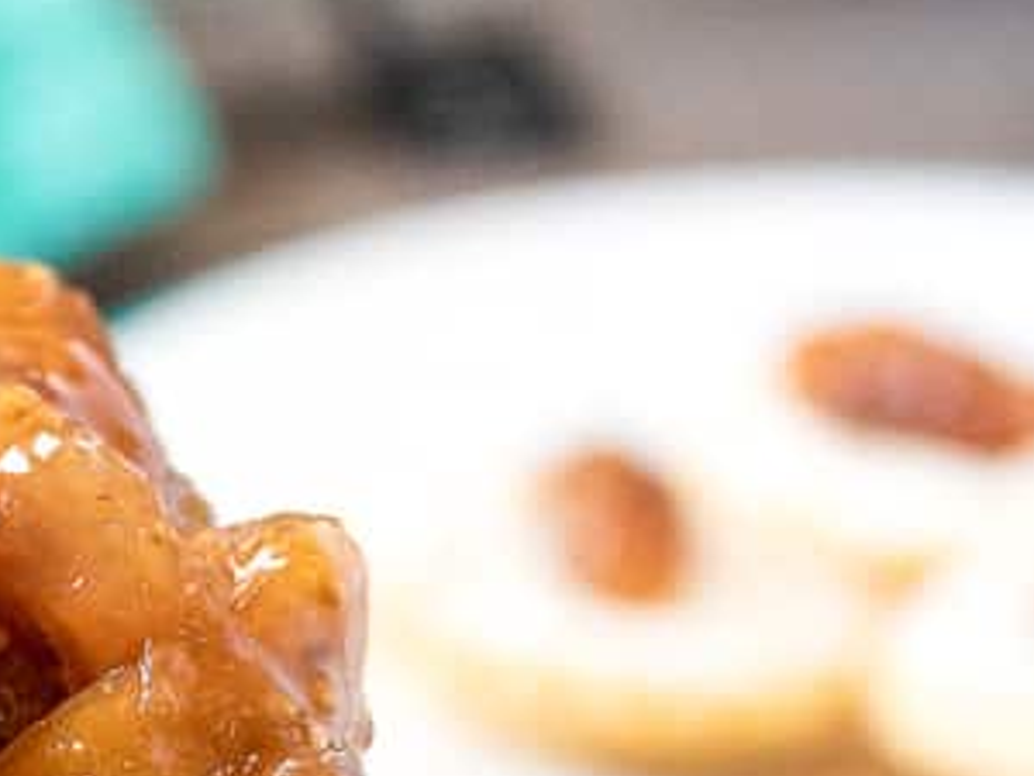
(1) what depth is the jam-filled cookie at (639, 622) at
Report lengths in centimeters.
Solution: It's 45.9 cm away.
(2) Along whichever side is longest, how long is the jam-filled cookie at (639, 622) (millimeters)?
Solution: Approximately 40 mm.
